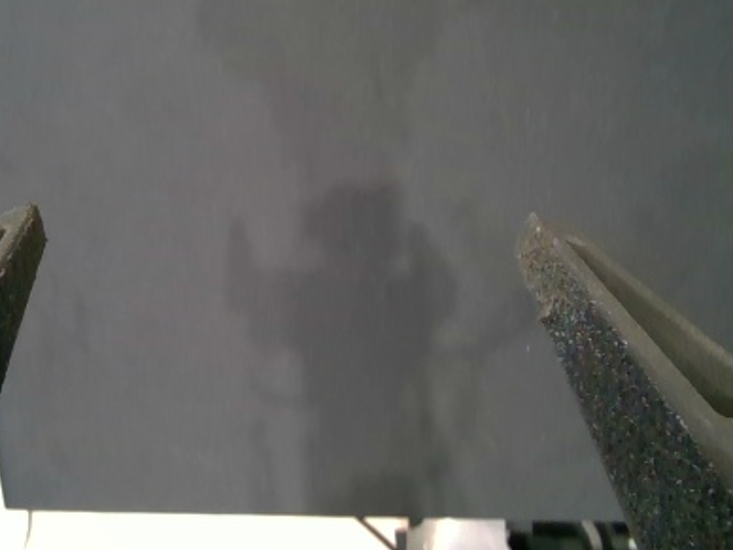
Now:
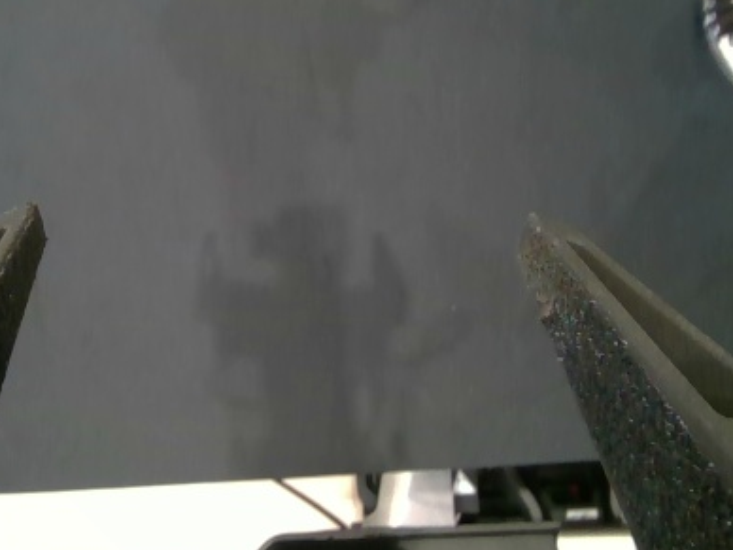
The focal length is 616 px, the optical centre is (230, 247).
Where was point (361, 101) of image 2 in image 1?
[424, 100]
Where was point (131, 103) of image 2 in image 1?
[179, 102]
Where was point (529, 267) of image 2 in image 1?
on the gripper
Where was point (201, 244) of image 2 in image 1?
[250, 250]
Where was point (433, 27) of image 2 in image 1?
[505, 19]
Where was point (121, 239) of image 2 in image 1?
[168, 242]
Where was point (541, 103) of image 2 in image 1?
[624, 102]
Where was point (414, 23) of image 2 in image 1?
[484, 16]
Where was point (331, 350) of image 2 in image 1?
[385, 363]
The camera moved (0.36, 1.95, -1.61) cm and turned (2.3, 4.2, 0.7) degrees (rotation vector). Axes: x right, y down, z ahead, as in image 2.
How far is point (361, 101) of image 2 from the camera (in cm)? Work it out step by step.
Match in image 1: (424, 100)
Lens distortion: small
With the camera's turn undone = (424, 100) rotated by (-2.3, -4.2, -0.7) degrees = (372, 127)
Parallax in y = 127 − 101 = 26 px
Pixels from centre = 127 − 247 = -120 px
Depth = (focal length × move down − pixels from centre × move ahead) / parallax = (616 × 1.95 − (-120) × (-1.61)) / 26 = (1201.2 − 193.2) / 26 = 1008 / 26 = 38.8 cm
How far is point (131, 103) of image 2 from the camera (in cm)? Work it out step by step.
Match in image 1: (179, 102)
Lens distortion: small
With the camera's turn undone = (179, 102) rotated by (-2.3, -4.2, -0.7) degrees = (132, 128)
Parallax in y = 128 − 103 = 25 px
Pixels from centre = 128 − 247 = -119 px
Depth = (focal length × move down − pixels from centre × move ahead) / parallax = (616 × 1.95 − (-119) × (-1.61)) / 25 = (1201.2 − 191.59) / 25 = 1009.61 / 25 = 40.4 cm
